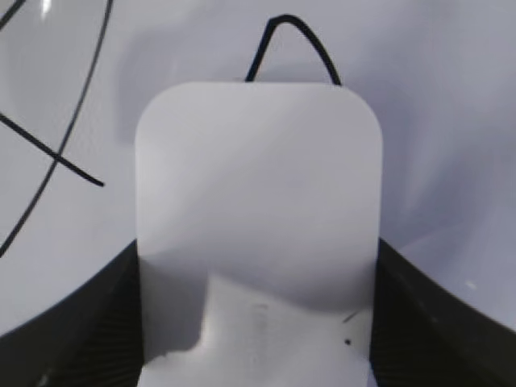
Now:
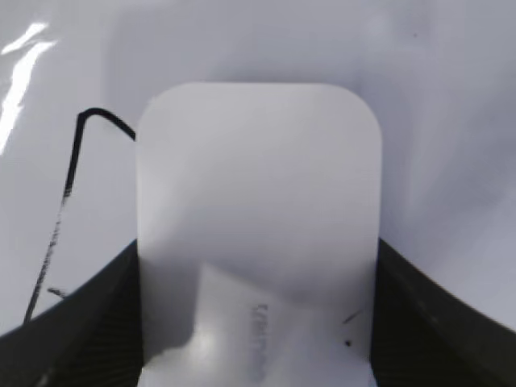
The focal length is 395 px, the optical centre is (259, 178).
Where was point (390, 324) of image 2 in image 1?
on the gripper
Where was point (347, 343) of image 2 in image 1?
moved
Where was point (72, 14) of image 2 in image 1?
out of view
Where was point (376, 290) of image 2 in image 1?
on the gripper
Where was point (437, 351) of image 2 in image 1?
on the gripper
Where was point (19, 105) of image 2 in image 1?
out of view
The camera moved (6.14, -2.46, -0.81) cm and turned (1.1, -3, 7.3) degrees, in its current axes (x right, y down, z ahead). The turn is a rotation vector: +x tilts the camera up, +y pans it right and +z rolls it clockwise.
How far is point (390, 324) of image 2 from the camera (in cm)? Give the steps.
In image 1: it moves with the camera, so can't triangulate
Depth ~ 9.2 cm
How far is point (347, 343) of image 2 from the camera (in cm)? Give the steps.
In image 1: it moved, so can't triangulate
Depth ~ 10.4 cm
